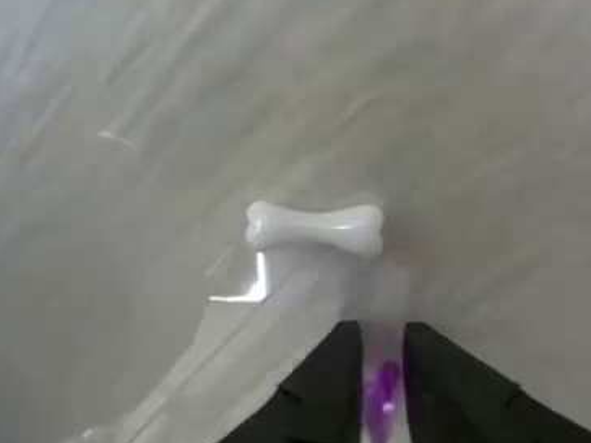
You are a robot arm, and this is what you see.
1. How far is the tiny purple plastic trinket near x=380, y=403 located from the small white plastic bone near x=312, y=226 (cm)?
4.4
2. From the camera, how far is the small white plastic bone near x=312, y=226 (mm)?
97
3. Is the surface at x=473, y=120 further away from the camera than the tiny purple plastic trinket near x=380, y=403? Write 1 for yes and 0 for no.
0
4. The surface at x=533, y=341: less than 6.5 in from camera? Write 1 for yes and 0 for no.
1
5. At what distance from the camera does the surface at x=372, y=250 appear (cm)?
9.6
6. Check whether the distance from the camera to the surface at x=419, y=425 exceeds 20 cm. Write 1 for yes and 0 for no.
0
